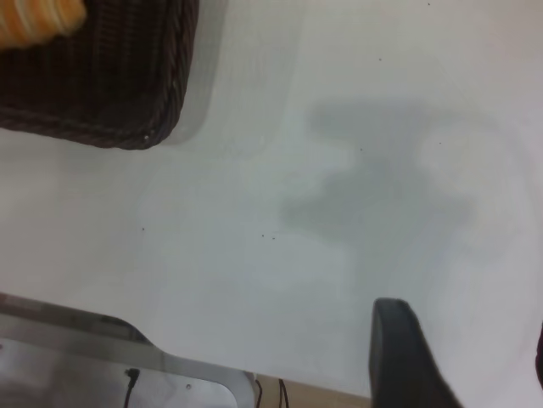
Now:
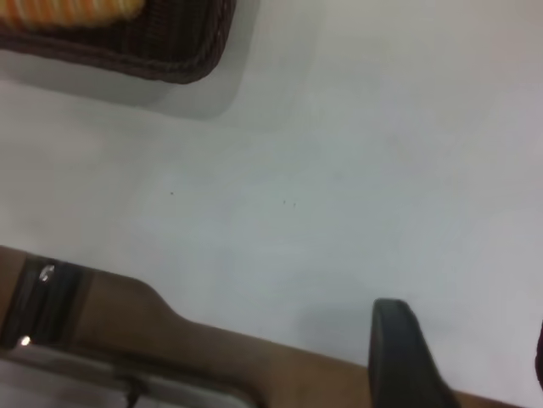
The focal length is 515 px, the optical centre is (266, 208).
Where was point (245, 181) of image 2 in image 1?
[223, 213]
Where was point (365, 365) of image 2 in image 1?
[351, 392]
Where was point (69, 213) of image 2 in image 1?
[38, 254]
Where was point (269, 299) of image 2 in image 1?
[254, 334]
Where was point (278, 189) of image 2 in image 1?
[259, 222]
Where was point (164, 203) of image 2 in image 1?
[137, 240]
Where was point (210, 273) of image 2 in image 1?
[193, 310]
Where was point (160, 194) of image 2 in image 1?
[133, 230]
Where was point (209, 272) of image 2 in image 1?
[192, 309]
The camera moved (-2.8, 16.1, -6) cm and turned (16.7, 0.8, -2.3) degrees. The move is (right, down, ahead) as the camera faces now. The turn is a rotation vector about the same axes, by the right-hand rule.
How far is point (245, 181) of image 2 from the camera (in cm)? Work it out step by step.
Match in image 1: (223, 213)
Lens distortion: small
With the camera's turn undone = (223, 213) rotated by (-16.7, -0.8, 2.3) degrees = (210, 366)
Disparity in y = 366 − 181 = 185 px
Pixels from centre = 366 − 208 = 158 px
Depth = (focal length × move down − pixels from centre × move ahead) / disparity = (515 × 16.1 − 158 × (-6)) / 185 = (8291.5 − (-948)) / 185 = 9239.5 / 185 = 49.9 cm
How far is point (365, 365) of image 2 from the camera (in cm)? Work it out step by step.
Match in image 1: (351, 392)
Lens distortion: small
With the camera's turn undone = (351, 392) rotated by (-16.7, -0.8, 2.3) degrees = (345, 590)
Disparity in y = 590 − 365 = 225 px
Pixels from centre = 590 − 208 = 382 px
Depth = (focal length × move down − pixels from centre × move ahead) / disparity = (515 × 16.1 − 382 × (-6)) / 225 = (8291.5 − (-2292)) / 225 = 10583.5 / 225 = 47.0 cm
